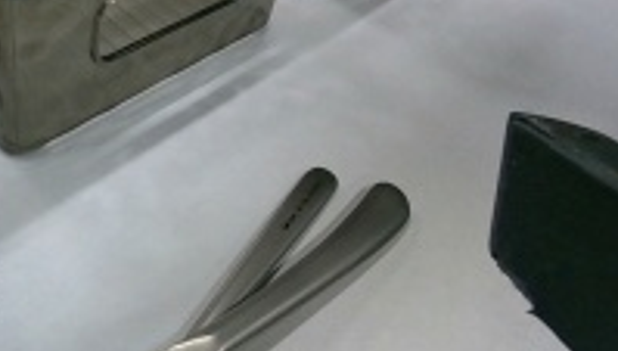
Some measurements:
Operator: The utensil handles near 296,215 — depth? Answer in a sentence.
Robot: The utensil handles near 296,215 appear at a camera distance of 256 mm.
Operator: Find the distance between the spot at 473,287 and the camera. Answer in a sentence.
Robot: The spot at 473,287 has a depth from the camera of 261 mm.
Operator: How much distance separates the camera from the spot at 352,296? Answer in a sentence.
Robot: The spot at 352,296 sits 243 mm from the camera.
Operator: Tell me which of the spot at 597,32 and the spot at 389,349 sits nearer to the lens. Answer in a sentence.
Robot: Measured from the camera, the closer of the spot at 597,32 and the spot at 389,349 is the spot at 389,349.
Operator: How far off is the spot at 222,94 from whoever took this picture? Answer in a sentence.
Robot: Relative to the camera, the spot at 222,94 sits at a depth of 288 mm.
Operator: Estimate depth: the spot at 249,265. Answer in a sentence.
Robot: The camera depth at the spot at 249,265 is 236 mm.
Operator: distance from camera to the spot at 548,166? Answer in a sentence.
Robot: The distance between the camera and the spot at 548,166 comes out to 92 mm.
